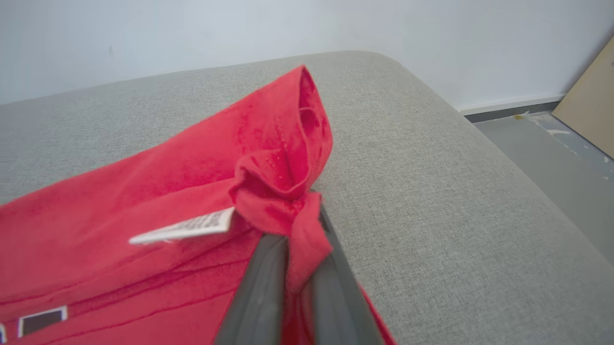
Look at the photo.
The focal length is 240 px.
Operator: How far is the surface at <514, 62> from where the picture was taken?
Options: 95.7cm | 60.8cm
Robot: 60.8cm
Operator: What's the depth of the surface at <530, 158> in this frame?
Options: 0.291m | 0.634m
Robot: 0.634m
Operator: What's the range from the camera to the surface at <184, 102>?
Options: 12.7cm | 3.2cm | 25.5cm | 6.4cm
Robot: 25.5cm
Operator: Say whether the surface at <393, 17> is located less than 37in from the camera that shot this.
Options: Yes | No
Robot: Yes
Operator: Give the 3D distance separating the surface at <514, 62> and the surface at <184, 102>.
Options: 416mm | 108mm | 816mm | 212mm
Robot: 816mm
